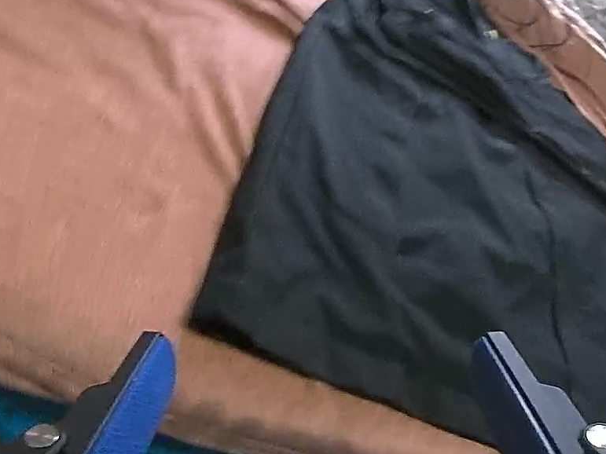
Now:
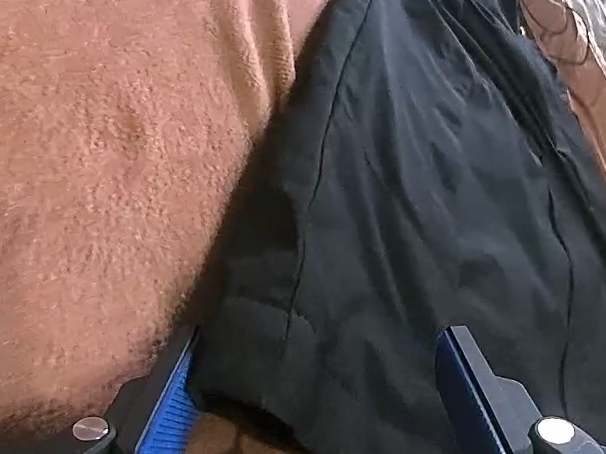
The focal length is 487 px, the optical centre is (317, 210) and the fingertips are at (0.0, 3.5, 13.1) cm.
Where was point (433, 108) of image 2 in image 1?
[373, 136]
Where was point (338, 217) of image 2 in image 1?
[280, 226]
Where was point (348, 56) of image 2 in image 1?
[286, 123]
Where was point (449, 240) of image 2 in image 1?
[388, 225]
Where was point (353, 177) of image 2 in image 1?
[293, 201]
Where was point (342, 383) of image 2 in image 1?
[302, 321]
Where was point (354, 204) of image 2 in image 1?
[295, 217]
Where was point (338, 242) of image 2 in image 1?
[281, 240]
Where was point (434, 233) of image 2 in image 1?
[371, 223]
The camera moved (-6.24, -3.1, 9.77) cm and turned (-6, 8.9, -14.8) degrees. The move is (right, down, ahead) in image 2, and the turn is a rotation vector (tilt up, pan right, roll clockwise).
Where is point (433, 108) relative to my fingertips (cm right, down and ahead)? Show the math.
Same point in image 1: (373, 136)
Lens distortion: small
Without the rotation = (373, 136) rotated by (6, -8.9, 14.8) degrees = (322, 92)
Shift in x = 322 - 433 = -111 px
Pixels from centre = 322 - 317 = 5 px
Depth = (focal length * move right - pixels from centre * move ahead) / shift = (487 * (-6.24) - 5 * 9.77) / (-111) = (-3038.88 - 48.85) / (-111) = -3087.73 / (-111) = 27.8 cm
Right of the camera: about 6.9 cm
Down from the camera: about -6.0 cm
From the fingertips = (right, down, depth) - fingertips = (6.9, -6.0, 27.8) - (0.0, 3.5, 13.1) = (6.9, -9.5, 14.7) cm
Is that point where the fingertips would close? no
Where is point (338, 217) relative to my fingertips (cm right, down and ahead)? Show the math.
Same point in image 1: (280, 226)
Lens distortion: small
Without the rotation = (280, 226) rotated by (6, -8.9, 14.8) degrees = (207, 155)
Shift in x = 207 - 338 = -131 px
Pixels from centre = 207 - 317 = -110 px
Depth = (focal length * move right - pixels from centre * move ahead) / shift = (487 * (-6.24) - (-110) * 9.77) / (-131) = (-3038.88 - (-1074.7)) / (-131) = -1964.18 / (-131) = 15.0 cm
Right of the camera = (x - centre x) * depth / focal length = (338 - 317) * 15.0 / 487 = 0.6 cm
Down from the camera = (y - centre y) * depth / focal length = (217 - 210) * 15.0 / 487 = 0.2 cm
From the fingertips = (right, down, depth) - fingertips = (0.6, 0.2, 15.0) - (0.0, 3.5, 13.1) = (0.6, -3.3, 1.9) cm
Is that point where the fingertips would close? no
